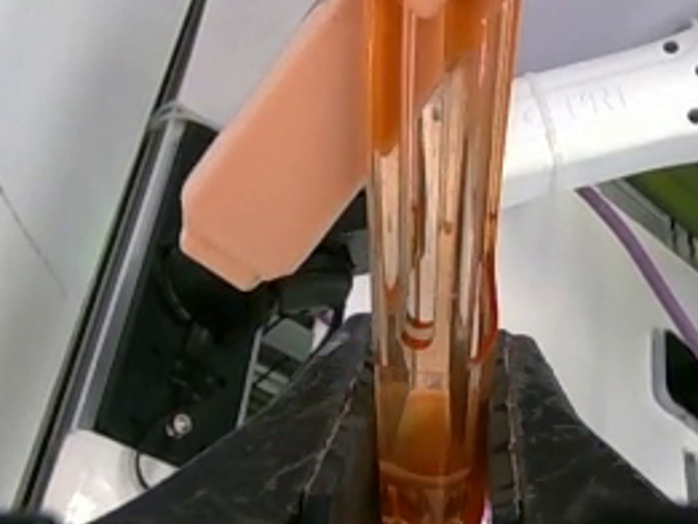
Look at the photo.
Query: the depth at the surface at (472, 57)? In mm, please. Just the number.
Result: 87
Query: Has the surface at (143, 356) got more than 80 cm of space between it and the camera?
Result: Nope.
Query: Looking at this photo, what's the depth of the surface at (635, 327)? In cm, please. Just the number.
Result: 86.7
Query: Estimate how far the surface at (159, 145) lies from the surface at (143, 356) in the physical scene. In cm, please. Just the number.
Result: 13.1
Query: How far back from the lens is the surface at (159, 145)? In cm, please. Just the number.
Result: 60.1
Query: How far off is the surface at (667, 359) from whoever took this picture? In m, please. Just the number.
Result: 0.873
